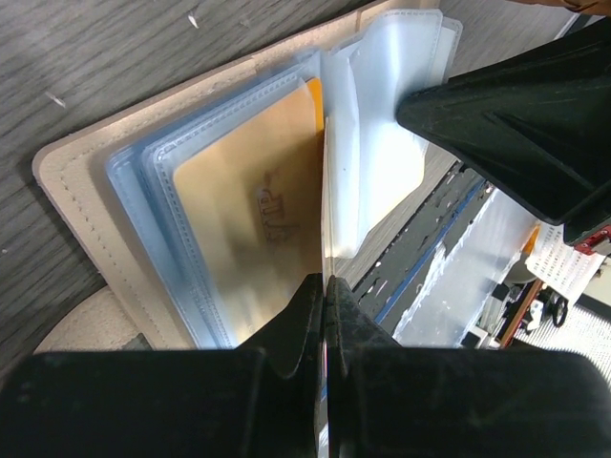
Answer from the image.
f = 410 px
The z-distance from the camera to the spot at pixel (297, 138) is 0.133m.
The z-distance from the camera to the spot at pixel (409, 285) is 0.311m.
The z-distance from the camera to the spot at pixel (155, 54) is 0.093m.
